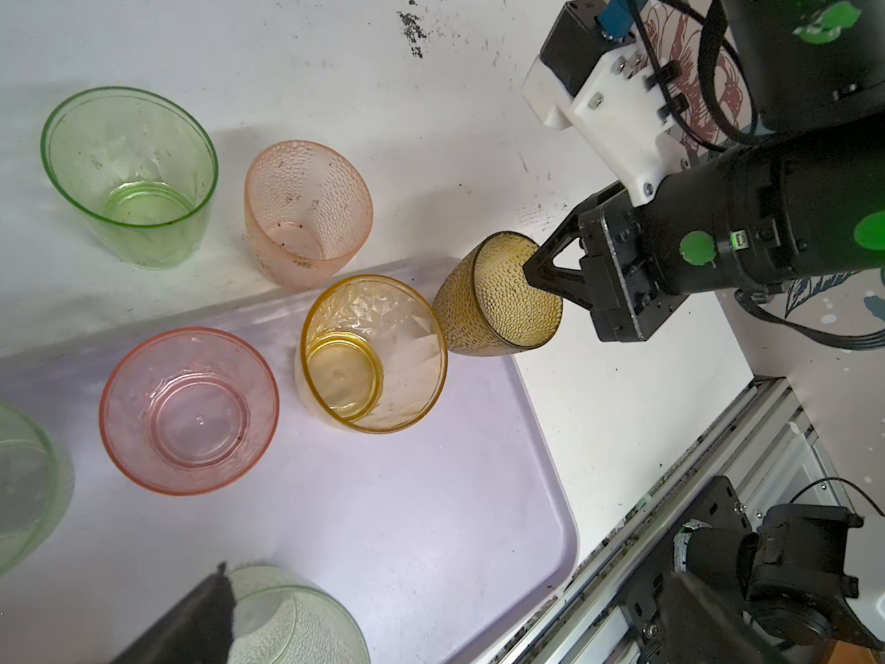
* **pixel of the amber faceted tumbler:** 371,356
